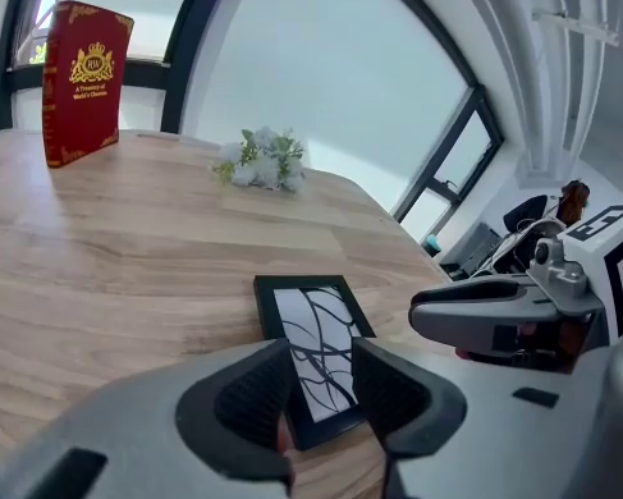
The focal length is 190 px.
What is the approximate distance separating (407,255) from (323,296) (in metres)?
0.29

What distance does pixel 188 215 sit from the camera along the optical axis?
0.23m

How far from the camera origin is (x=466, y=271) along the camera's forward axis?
222.9cm

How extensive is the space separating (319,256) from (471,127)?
76.65 inches

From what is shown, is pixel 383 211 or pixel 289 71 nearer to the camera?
pixel 383 211

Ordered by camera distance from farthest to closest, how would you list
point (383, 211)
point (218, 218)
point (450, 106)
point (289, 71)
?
1. point (450, 106)
2. point (289, 71)
3. point (383, 211)
4. point (218, 218)

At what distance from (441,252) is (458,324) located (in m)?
2.44

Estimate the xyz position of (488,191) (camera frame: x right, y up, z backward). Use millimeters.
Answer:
(1903, 622, -1582)

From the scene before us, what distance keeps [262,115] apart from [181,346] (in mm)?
976

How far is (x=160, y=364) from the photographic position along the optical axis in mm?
106

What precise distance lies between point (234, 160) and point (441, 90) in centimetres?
150.1

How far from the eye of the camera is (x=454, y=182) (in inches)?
63.85

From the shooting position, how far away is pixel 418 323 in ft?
0.42

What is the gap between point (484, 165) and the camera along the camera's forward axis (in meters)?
1.54

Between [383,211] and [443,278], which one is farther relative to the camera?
[383,211]

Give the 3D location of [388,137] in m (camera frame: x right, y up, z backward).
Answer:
(0.494, 0.725, -1.086)

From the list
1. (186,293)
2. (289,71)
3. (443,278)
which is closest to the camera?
(186,293)

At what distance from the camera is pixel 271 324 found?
6.19 inches

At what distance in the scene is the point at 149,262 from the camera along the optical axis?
6.21 inches

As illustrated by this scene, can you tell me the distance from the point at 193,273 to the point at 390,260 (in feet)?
1.07

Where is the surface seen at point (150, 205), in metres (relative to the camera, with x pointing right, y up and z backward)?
(-0.215, 0.057, -0.211)

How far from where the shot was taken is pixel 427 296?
0.495ft

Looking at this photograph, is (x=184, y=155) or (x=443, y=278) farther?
(x=443, y=278)
